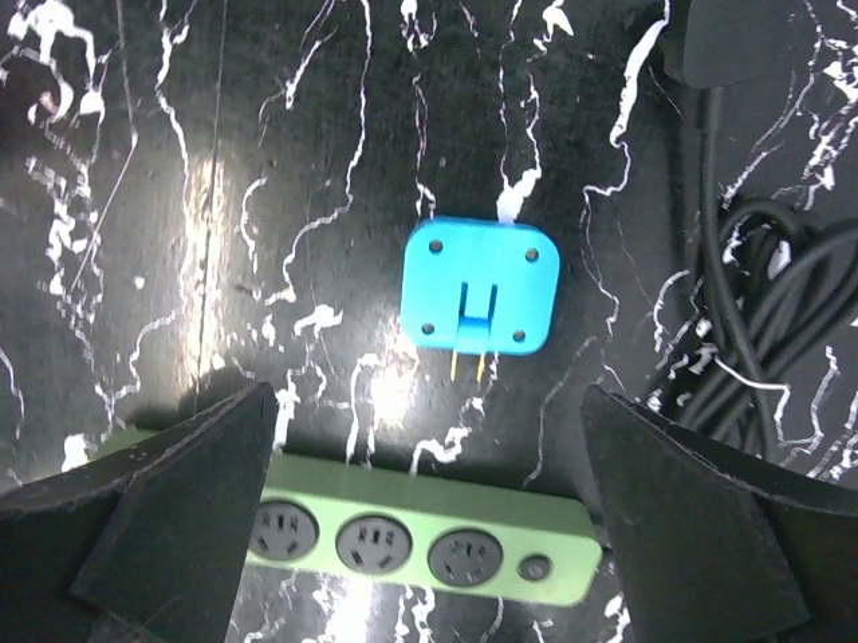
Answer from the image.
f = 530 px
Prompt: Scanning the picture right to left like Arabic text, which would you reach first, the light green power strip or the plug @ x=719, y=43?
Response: the plug

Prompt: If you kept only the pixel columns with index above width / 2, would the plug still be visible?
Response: yes

